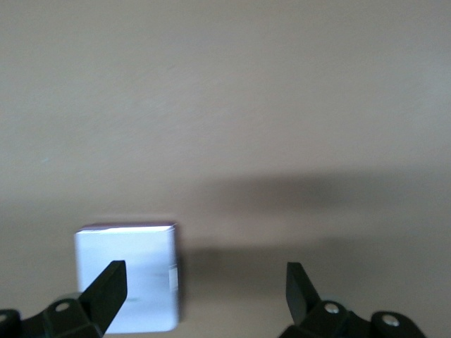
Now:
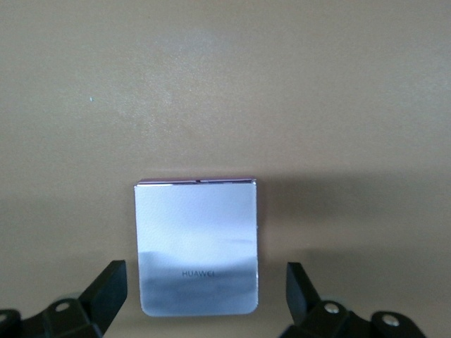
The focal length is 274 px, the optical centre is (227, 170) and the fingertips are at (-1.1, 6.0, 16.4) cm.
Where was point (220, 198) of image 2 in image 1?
[144, 240]
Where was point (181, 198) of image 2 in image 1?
[114, 241]
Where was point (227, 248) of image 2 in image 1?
[150, 279]
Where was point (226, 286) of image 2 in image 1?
[147, 310]
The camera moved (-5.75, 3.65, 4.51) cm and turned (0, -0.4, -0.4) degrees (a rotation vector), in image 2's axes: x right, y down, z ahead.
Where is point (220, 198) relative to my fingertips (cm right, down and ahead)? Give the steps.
In image 1: (144, 240)
Lens distortion: small
Corrected for the turn = (144, 240) rotated by (0, 0.4, 0.4) degrees = (146, 239)
Shift in x = 146 − 220 = -74 px
Pixels from centre = 146 − 227 = -81 px
Depth = (focal length × move right − pixels from centre × move ahead) ÷ shift = (274 × (-5.75) − (-81) × 4.51) ÷ (-74) = (-1575.5 − (-365.31)) ÷ (-74) = -1210.19 ÷ (-74) = 16.4 cm
Right of the camera = (x − centre x) × depth ÷ focal length = (220 − 227) × 16.4 ÷ 274 = -0.4 cm
Down from the camera = (y − centre y) × depth ÷ focal length = (198 − 170) × 16.4 ÷ 274 = 1.7 cm
Offset = (right, down, depth) − fingertips = (-0.4, 1.7, 16.4) − (-1.1, 6.0, 16.4) = (0.7, -4.3, 0.0) cm
If I closed now, would that point be between the fingertips? no
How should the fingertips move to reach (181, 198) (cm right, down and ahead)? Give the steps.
In image 1: (114, 241)
Lens distortion: small
Corrected for the turn = (114, 241) rotated by (0, 0.4, 0.4) degrees = (116, 240)
Shift in x = 116 − 181 = -65 px
Pixels from centre = 116 − 227 = -111 px
Depth = (focal length × move right − pixels from centre × move ahead) ÷ shift = (274 × (-5.75) − (-111) × 4.51) ÷ (-65) = (-1575.5 − (-500.61)) ÷ (-65) = -1074.89 ÷ (-65) = 16.5 cm
Right of the camera = (x − centre x) × depth ÷ focal length = (181 − 227) × 16.5 ÷ 274 = -2.8 cm
Down from the camera = (y − centre y) × depth ÷ focal length = (198 − 170) × 16.5 ÷ 274 = 1.7 cm
Offset = (right, down, depth) − fingertips = (-2.8, 1.7, 16.5) − (-1.1, 6.0, 16.4) = (-1.7, -4.3, 0.1) cm
If I closed now, would that point be between the fingertips? no
